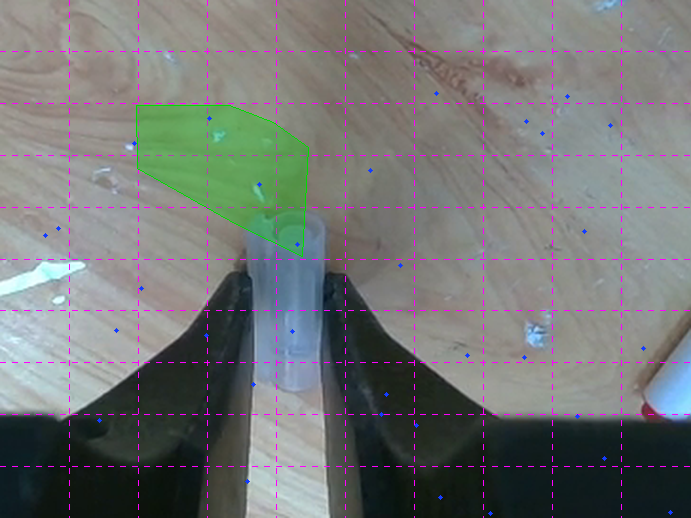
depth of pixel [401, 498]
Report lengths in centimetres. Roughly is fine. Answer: 5
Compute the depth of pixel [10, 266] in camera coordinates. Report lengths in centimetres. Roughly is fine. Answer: 14
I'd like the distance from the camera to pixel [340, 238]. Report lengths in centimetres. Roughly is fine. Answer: 14
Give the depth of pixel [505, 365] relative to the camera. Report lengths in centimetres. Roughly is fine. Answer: 17
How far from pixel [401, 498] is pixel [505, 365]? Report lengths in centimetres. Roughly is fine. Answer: 13
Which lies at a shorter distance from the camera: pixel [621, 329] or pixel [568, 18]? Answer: pixel [568, 18]
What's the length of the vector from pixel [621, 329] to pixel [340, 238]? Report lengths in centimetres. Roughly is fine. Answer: 7
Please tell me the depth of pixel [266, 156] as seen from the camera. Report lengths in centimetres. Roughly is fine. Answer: 13
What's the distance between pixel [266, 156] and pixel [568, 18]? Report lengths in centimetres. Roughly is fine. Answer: 6
